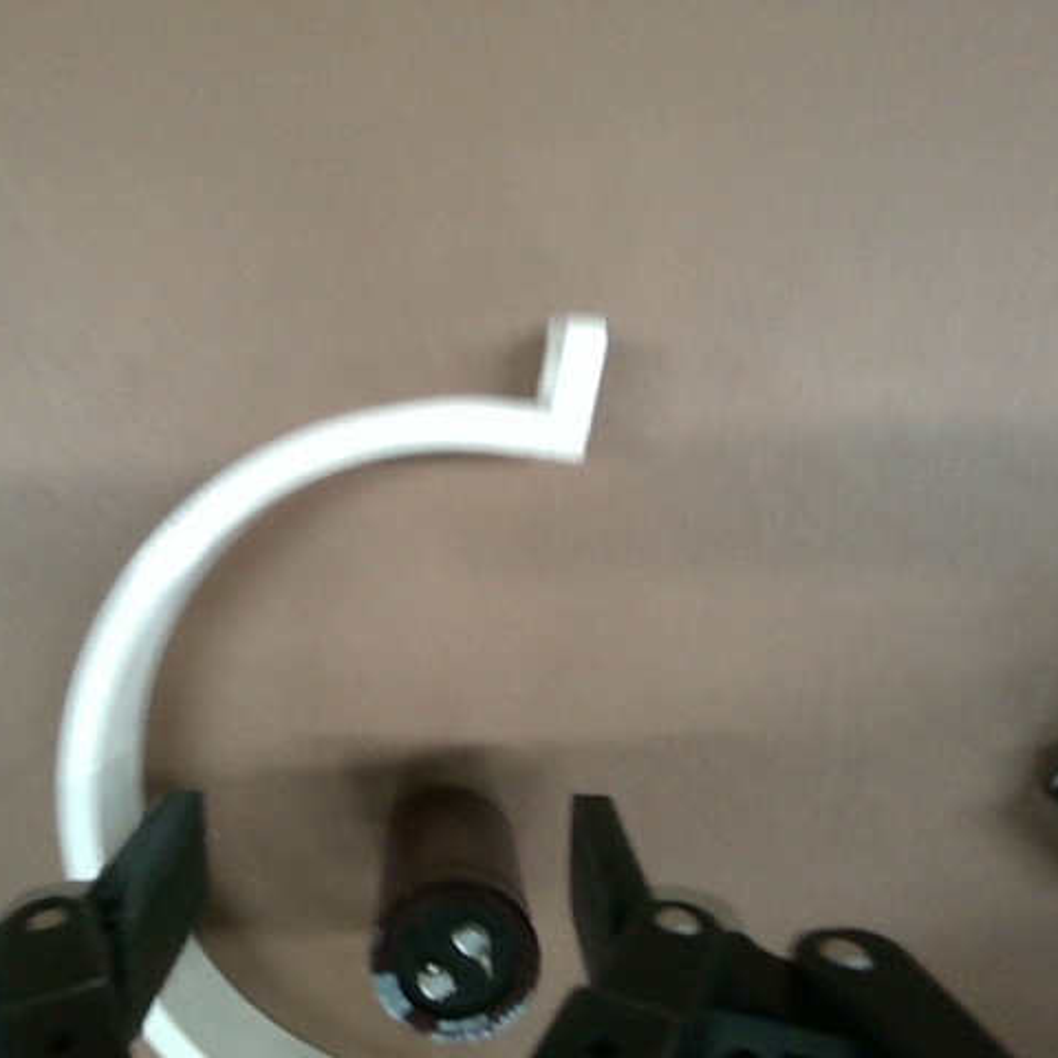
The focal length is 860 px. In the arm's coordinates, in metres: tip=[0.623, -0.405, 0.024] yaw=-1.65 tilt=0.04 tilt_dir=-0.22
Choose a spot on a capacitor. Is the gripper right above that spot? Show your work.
Capacitor: pixel (455, 957)
Where the gripper would land: (385, 861)
Offset right in the image ≈ 0.013 m
Offset up in the image ≈ -0.005 m
Image right, in the arm's axes = (cos(yaw), sin(yaw)) = (cos(-1.65), sin(-1.65)) = (-0.079, -0.997)
Image up, in the arm's axes = (-sin(yaw), cos(yaw)) = (0.997, -0.079)
Move = offset right * image right + offset up * image up = 0.013 * (-0.079, -0.997) + (-0.005) * (0.997, -0.079) = (-0.006, -0.013) m
New position = tip + move = (0.623, -0.405) + (-0.006, -0.013) = (0.617, -0.418) m
Distance to move = sqrt((-0.006)^2 + (-0.013)^2) = 0.014 m
Lined up (within 0.02 m)? 0.014 < 0.02, so yes
